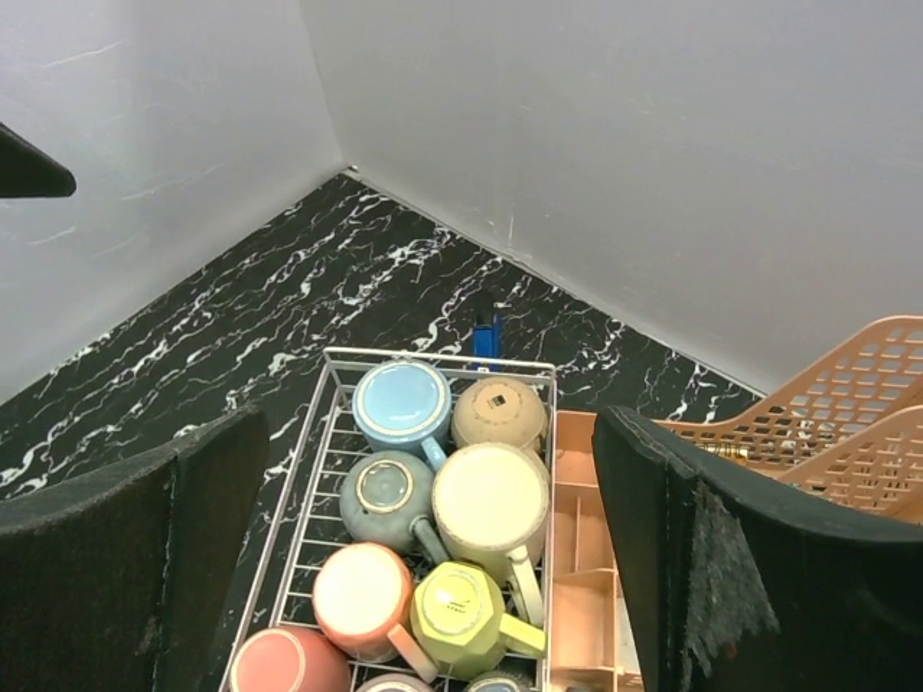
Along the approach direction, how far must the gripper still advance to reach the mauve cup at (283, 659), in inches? approx. 0.5 in
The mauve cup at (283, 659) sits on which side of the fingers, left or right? left
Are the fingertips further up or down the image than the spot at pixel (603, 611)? up
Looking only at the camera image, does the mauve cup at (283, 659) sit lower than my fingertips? yes
